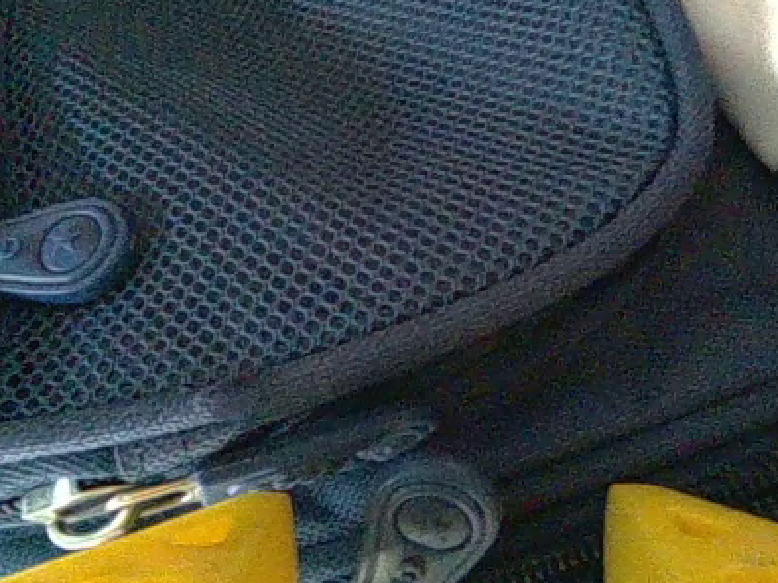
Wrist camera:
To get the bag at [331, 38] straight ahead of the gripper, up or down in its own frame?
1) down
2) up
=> 2
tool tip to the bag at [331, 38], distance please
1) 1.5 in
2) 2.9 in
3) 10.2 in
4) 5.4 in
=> 2
